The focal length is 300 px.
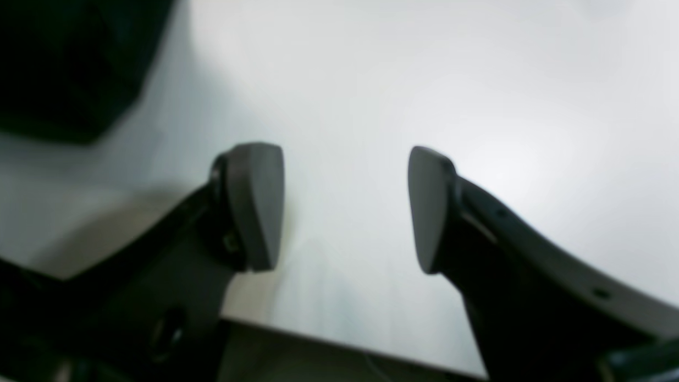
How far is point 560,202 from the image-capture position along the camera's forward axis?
0.608 feet

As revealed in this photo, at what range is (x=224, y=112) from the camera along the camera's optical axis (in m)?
0.162

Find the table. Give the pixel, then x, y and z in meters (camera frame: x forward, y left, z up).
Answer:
(487, 90), at (0.187, -0.093, 0.063)

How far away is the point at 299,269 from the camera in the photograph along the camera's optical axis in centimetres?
15.9

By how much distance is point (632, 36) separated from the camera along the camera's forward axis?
0.208 meters

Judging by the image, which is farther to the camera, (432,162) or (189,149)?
(189,149)

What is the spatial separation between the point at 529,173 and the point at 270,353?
18.2 cm

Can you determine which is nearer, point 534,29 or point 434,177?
point 434,177

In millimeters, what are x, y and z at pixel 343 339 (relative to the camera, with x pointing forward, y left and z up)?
(157, -2, -77)

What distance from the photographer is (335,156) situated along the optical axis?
168 mm

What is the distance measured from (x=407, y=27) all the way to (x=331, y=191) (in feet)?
0.368

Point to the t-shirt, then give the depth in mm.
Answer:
(64, 57), 147 mm

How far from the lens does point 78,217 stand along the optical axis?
14.8cm

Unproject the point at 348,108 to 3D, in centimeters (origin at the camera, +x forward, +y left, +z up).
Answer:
(17.3, -0.5, 4.8)

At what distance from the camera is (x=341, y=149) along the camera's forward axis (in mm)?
169

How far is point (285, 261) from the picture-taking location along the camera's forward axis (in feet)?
0.520

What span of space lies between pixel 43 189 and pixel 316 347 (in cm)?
15.5

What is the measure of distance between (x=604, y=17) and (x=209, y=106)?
0.272 metres

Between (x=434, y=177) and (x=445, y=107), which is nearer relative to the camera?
(x=434, y=177)
